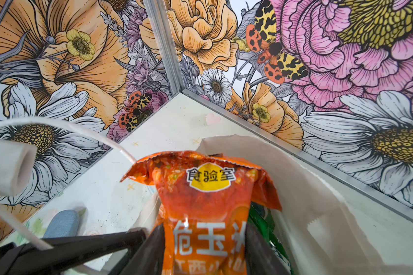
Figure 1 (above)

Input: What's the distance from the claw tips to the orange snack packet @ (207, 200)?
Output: about 0.9 inches
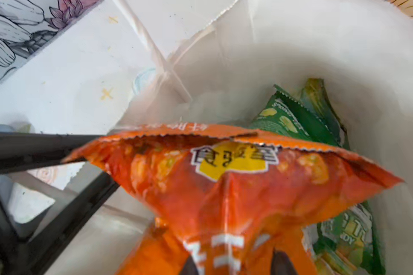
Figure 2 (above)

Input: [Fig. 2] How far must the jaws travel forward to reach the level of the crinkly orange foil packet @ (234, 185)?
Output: about 0.5 inches
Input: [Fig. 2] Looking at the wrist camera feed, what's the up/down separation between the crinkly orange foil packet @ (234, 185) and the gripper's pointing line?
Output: 0.9 inches up
